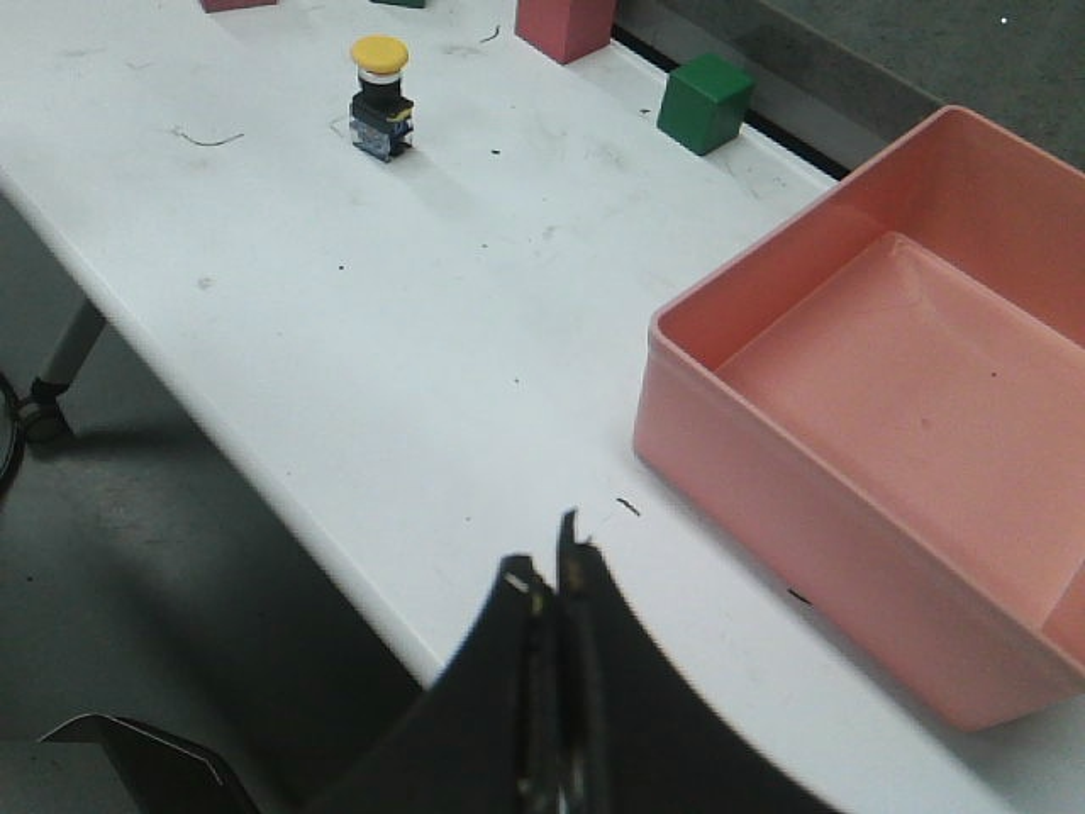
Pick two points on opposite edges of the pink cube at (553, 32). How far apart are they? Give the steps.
Actual span ≈ 7.9 cm
Edges: (516, 32), (609, 32)
Span in pixels = 609 - 516 = 93 px
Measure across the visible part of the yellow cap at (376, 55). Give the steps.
Actual span ≈ 3.6 cm
Edges: (351, 55), (407, 55)
Span in pixels = 407 - 351 = 56 px
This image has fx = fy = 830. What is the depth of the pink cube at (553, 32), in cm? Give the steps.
Distance = focal length * actual span / span in pixels = 830 * 7.9 / 93 = 70.5 cm
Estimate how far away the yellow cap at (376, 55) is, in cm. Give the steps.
Distance = focal length * actual span / span in pixels = 830 * 3.6 / 56 = 53.4 cm
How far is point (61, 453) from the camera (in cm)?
124.7
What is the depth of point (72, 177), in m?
0.549
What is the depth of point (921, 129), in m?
0.521
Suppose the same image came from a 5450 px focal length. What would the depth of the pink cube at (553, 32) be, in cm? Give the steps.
Distance = focal length * actual span / span in pixels = 5450 * 7.9 / 93 = 463.0 cm
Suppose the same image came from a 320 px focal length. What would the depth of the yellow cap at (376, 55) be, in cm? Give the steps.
Distance = focal length * actual span / span in pixels = 320 * 3.6 / 56 = 20.6 cm
